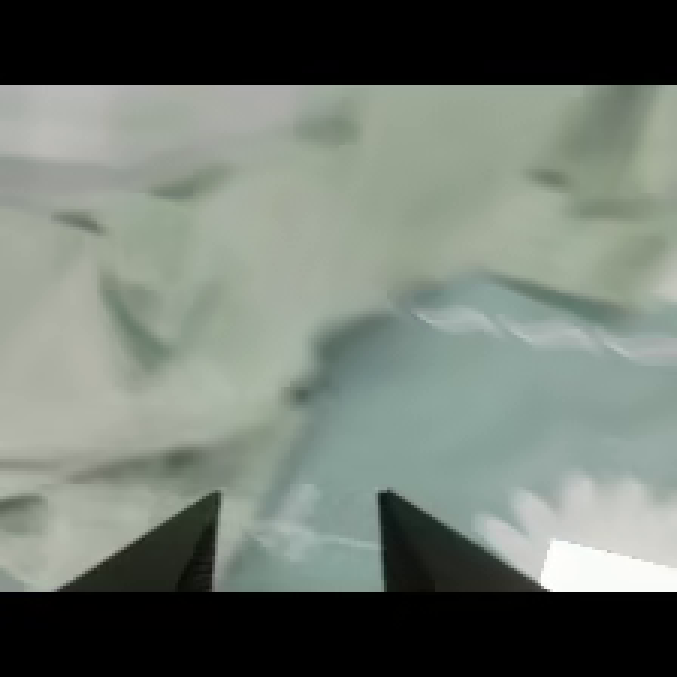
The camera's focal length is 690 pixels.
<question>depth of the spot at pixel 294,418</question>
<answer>305 mm from the camera.</answer>
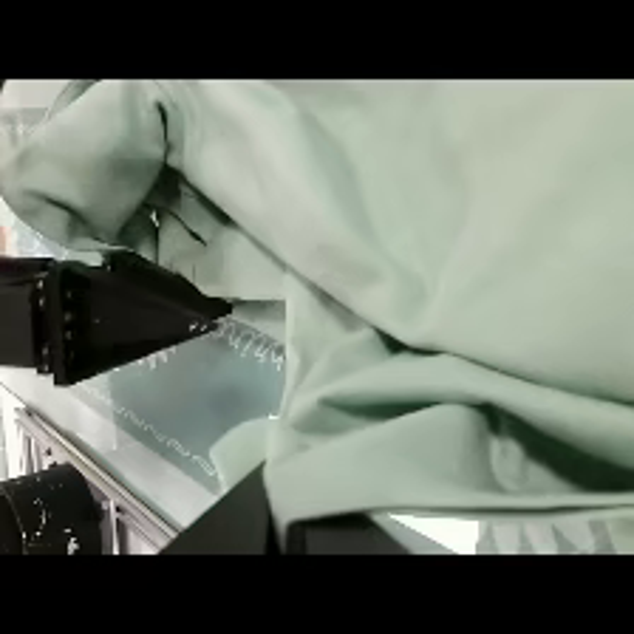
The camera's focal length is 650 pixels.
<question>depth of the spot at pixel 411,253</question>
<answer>291 mm from the camera.</answer>
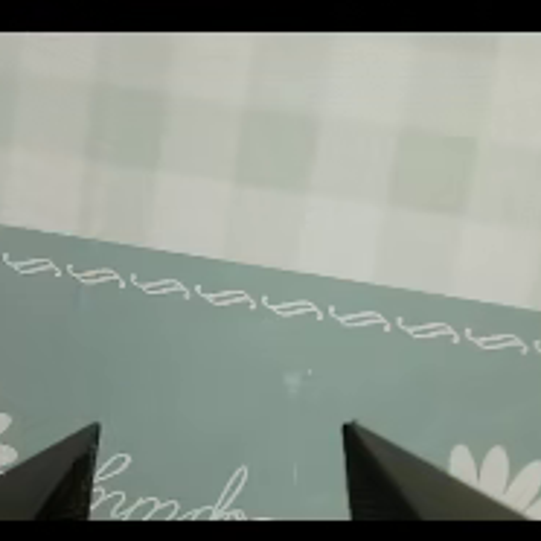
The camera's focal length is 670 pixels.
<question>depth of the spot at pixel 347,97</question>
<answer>347 mm from the camera.</answer>
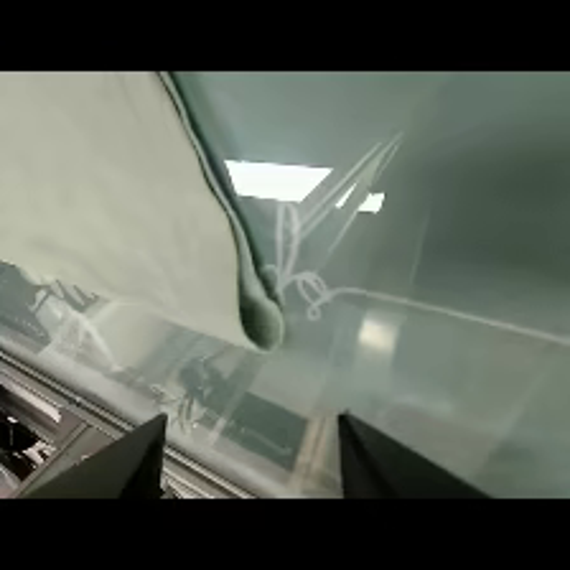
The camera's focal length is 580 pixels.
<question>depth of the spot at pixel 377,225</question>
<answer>143 mm from the camera.</answer>
